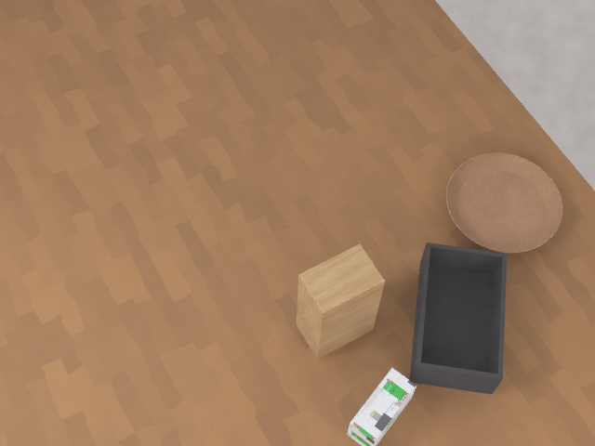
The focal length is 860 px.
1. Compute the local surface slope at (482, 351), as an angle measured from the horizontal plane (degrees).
0 deg
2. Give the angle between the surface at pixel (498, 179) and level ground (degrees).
0 deg
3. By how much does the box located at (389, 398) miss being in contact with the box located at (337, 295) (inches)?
2.4 inches
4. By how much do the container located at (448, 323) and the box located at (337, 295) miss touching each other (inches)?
1.9 inches
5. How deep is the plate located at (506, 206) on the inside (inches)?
0.6 inches
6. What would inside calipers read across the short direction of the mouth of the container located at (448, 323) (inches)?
3.2 inches
